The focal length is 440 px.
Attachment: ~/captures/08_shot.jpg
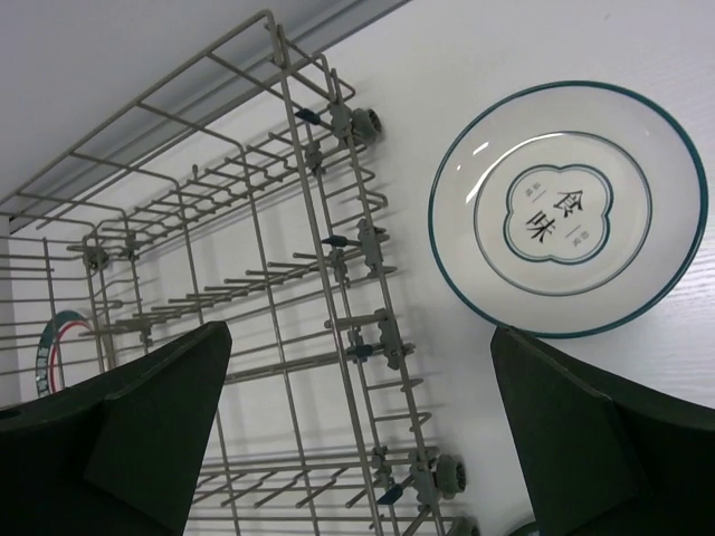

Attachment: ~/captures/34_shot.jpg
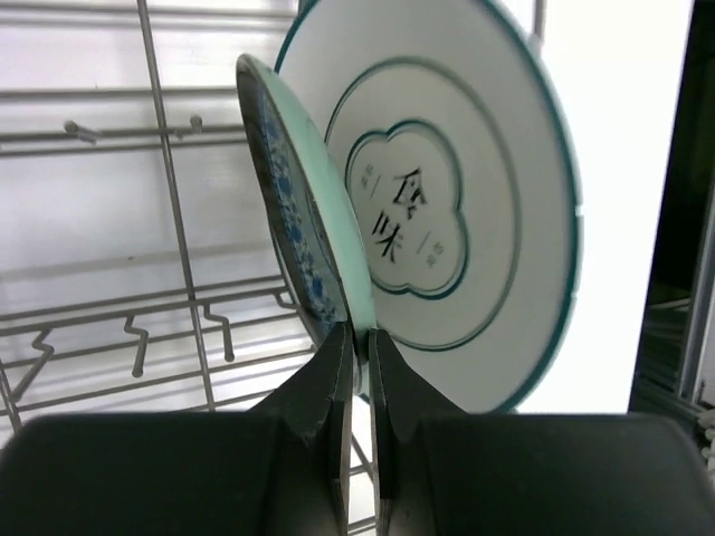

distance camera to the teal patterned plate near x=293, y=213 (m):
0.20
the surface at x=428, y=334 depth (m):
0.21
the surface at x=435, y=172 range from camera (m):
0.18
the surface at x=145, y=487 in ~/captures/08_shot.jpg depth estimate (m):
0.09
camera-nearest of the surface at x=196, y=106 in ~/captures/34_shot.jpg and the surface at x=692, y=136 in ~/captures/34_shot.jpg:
surface at x=196, y=106 in ~/captures/34_shot.jpg
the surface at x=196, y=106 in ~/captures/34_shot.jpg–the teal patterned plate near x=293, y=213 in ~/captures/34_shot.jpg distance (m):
0.13
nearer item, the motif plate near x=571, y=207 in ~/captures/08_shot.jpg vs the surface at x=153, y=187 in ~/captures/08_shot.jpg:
motif plate near x=571, y=207 in ~/captures/08_shot.jpg
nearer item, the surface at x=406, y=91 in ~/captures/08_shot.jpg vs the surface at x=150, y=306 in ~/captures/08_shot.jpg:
surface at x=406, y=91 in ~/captures/08_shot.jpg
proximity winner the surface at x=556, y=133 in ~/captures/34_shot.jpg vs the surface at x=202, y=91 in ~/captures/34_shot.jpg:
surface at x=556, y=133 in ~/captures/34_shot.jpg
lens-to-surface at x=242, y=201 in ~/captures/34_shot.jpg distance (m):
0.30
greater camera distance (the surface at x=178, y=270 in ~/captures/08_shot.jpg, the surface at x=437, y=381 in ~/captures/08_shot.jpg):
surface at x=178, y=270 in ~/captures/08_shot.jpg
